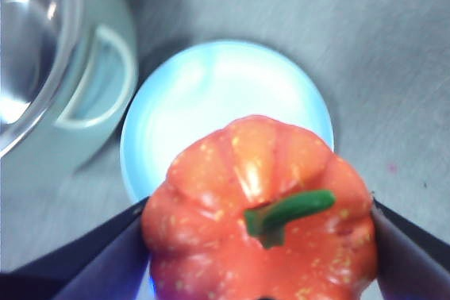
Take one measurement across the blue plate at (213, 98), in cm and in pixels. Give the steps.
Actual span: about 18.9 cm
Opposite edges: (121, 135), (313, 83)
Span in the image = sqrt((313 - 121)^2 + (135 - 83)^2) = 199 px
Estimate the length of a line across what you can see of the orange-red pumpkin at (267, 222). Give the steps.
Actual span: about 7.3 cm
Opposite edges: (142, 222), (372, 222)
Span in the image = 372 - 142 = 230 px
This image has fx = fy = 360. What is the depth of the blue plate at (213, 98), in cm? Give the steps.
Depth = focal length * actual span / span in the image = 360 * 18.9 / 199 = 34.2 cm
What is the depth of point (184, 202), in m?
0.10
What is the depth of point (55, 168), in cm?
29.2
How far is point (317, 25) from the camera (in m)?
0.38
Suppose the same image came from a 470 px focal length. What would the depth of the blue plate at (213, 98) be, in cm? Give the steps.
Depth = focal length * actual span / span in the image = 470 * 18.9 / 199 = 44.6 cm
